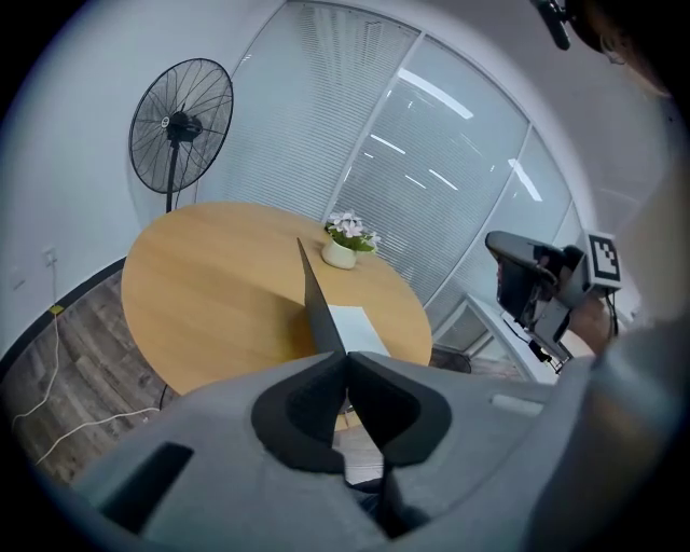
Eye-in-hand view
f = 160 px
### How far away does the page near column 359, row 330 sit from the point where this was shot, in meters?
About 0.333 m from the camera.

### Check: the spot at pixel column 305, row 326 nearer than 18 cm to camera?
No

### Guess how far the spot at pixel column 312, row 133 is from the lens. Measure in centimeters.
Somewhere near 81.4 cm.

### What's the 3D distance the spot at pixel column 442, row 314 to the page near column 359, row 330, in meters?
Roughly 1.472 m.

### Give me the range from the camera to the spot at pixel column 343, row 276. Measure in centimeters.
Its depth is about 52.4 cm.

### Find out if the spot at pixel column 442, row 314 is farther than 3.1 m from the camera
No

